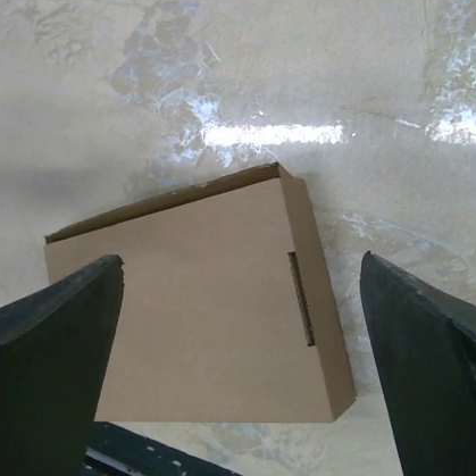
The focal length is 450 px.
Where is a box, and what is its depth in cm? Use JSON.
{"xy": [230, 334], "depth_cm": 25.6}
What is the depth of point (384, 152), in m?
0.242
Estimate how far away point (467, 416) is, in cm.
7.8
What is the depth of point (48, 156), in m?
0.376
